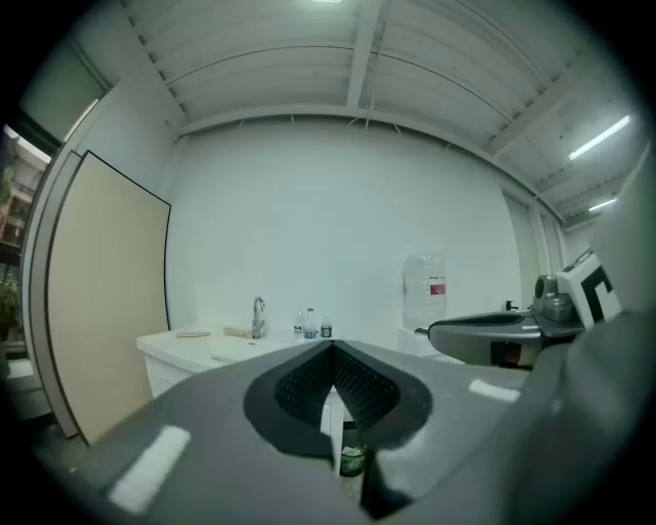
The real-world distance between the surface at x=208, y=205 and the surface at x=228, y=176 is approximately 0.30 m.
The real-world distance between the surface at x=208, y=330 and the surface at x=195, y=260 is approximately 0.54 m.
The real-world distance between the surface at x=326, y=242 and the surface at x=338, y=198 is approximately 0.37 m.
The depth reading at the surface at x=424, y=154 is 1.29 m.
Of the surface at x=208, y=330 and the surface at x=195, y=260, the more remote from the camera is the surface at x=195, y=260.
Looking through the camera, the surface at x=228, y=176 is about 1.10 m away.
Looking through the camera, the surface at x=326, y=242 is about 1.05 m away.
